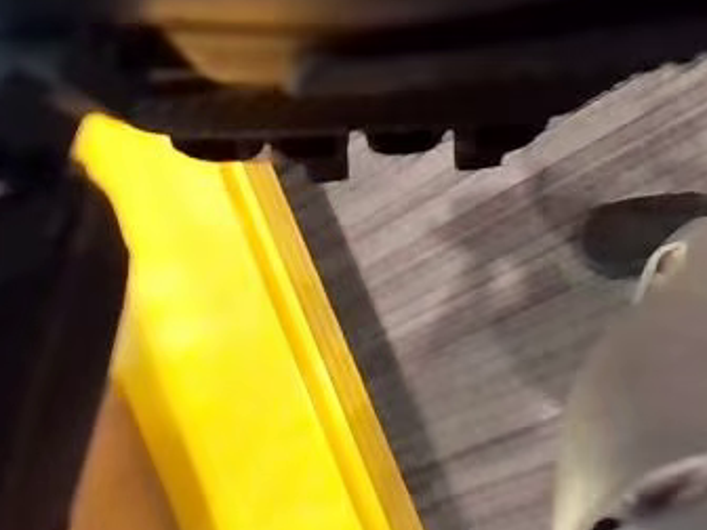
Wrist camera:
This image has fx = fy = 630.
greater camera distance (the spot at pixel [232, 318], the spot at pixel [501, 356]): The spot at pixel [501, 356].
Distance (the spot at pixel [676, 316], the spot at pixel [501, 356]): 18.6 in.
distance camera to the spot at pixel [367, 272]: 28.5 in.
proximity winner the spot at pixel [264, 501] vs the spot at pixel [676, 316]: The spot at pixel [676, 316].
distance camera to the spot at pixel [346, 301]: 28.9 in.
